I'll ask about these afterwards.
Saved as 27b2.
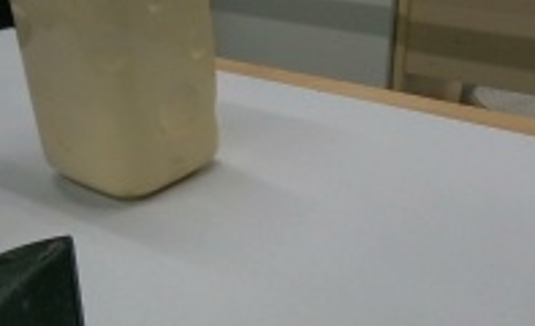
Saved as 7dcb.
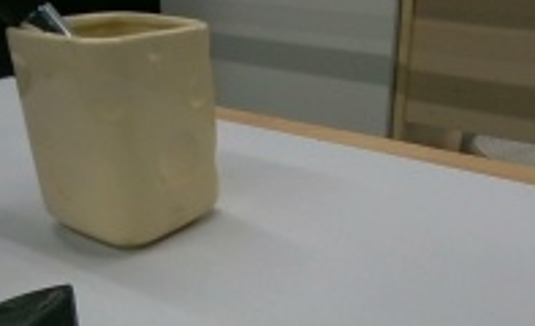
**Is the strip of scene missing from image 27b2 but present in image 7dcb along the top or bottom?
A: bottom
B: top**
B

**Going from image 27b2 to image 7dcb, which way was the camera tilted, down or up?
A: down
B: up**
B

